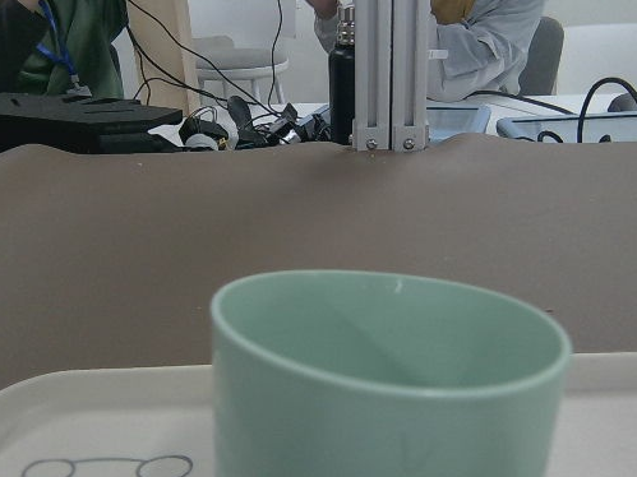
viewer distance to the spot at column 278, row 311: 7.7 in
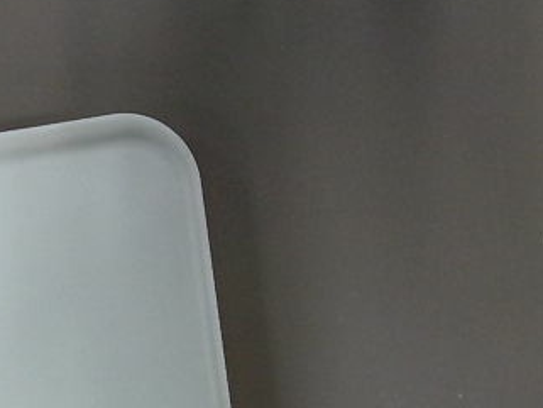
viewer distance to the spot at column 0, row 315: 13.9 in
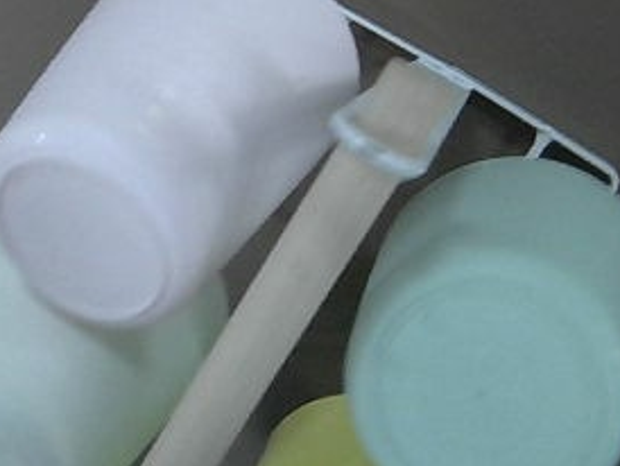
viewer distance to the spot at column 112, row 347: 9.9 in
